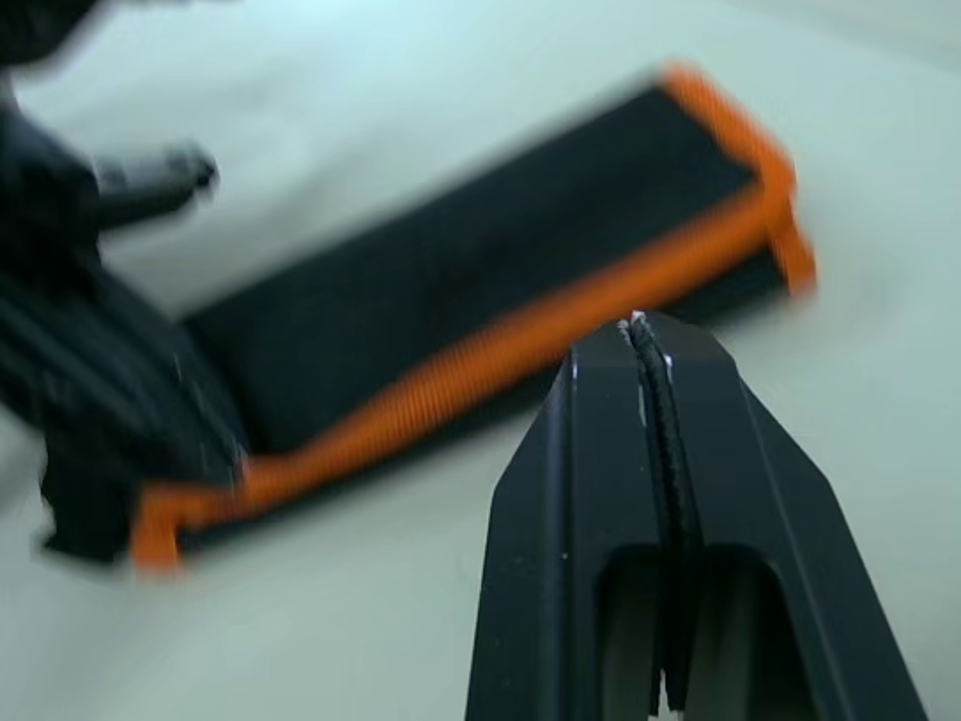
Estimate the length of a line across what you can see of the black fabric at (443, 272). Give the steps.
Physical span: about 14.3 cm
Edge pixels: (233, 387), (704, 131)
Span in pixels = sqrt((704 - 233)^2 + (387 - 131)^2) = 536 px
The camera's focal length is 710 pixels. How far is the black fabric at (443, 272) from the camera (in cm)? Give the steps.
Distance from the camera = focal length * physical span / span in pixels = 710 * 14.3 / 536 = 18.9 cm
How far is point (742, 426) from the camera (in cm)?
6.8
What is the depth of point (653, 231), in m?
0.178
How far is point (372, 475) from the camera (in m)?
0.155
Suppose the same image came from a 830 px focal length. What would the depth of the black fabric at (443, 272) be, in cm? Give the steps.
Distance from the camera = focal length * physical span / span in pixels = 830 * 14.3 / 536 = 22.1 cm
